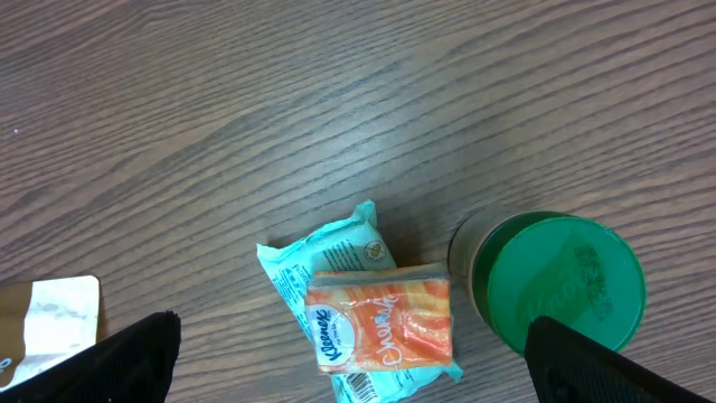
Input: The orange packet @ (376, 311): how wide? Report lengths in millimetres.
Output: 73 millimetres
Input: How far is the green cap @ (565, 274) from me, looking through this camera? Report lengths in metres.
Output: 0.152 metres
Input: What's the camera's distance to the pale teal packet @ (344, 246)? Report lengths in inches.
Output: 8.2 inches
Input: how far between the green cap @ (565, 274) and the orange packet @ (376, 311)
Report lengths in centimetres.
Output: 8.9 centimetres
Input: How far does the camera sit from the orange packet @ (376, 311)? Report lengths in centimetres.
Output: 18.7 centimetres
